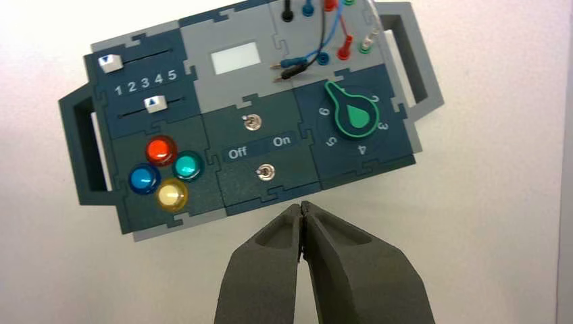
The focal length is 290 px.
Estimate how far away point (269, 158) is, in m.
0.291
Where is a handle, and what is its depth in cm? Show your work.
Location: (76, 104)
Opposite edges: (73, 91), (98, 204)
Size in pixels = √((98 - 73)² + (204 - 91)²) = 116 px
Physical size ≈ 12.4 cm
Depth = focal length · physical size / size in pixels = 290 · 12.4 / 116 = 31.0 cm
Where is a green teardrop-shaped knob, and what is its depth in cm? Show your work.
Location: (357, 115)
Opposite edges: (340, 129), (355, 94)
Size in pixels = √((355 - 340)² + (129 - 94)²) = 38 px
Physical size ≈ 3.7 cm
Depth = focal length · physical size / size in pixels = 290 · 3.7 / 38 = 28.2 cm
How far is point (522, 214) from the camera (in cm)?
36.2
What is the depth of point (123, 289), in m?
0.368
